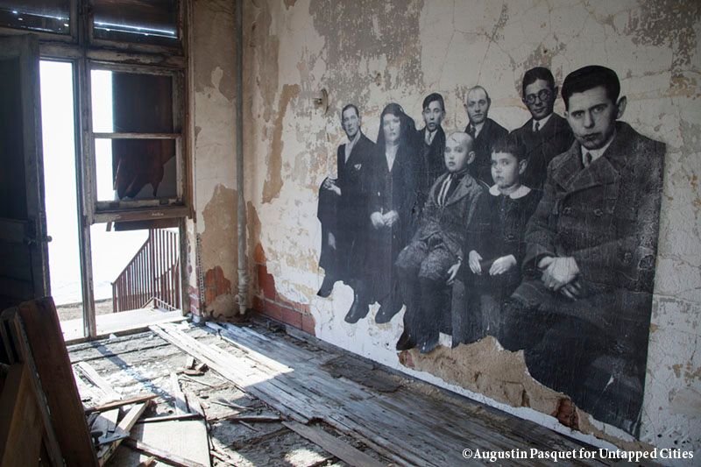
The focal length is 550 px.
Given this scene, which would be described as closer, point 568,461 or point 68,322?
point 568,461

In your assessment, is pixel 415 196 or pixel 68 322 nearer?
pixel 415 196

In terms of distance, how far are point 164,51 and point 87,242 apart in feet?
6.24

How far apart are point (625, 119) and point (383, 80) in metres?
1.81

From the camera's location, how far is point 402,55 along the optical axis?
12.9 feet

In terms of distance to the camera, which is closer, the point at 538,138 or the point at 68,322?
the point at 538,138

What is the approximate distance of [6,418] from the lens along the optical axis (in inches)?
72.2

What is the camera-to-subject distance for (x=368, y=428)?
3348 millimetres

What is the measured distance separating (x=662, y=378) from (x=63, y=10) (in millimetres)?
5129

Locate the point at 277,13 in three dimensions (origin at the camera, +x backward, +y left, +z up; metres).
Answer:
(-5.07, 0.67, 2.01)

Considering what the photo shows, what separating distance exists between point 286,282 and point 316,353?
3.00 ft

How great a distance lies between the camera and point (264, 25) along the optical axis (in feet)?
17.3

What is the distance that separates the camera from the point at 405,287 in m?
4.04

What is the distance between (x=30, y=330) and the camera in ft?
8.51

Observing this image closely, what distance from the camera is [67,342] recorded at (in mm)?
4836

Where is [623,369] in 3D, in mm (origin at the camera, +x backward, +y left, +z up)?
(-2881, -1419, -706)

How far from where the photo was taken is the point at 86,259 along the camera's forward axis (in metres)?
4.90

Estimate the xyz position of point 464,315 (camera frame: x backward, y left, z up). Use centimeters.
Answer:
(-365, -75, -54)

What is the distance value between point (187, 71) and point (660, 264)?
4.39m

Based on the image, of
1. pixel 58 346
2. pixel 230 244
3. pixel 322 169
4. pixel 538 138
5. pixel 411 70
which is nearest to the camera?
pixel 58 346

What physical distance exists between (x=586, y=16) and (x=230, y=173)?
12.1 ft

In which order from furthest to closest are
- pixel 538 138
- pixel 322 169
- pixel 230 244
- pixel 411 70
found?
pixel 230 244 > pixel 322 169 > pixel 411 70 > pixel 538 138

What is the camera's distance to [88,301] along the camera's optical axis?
4.94 m
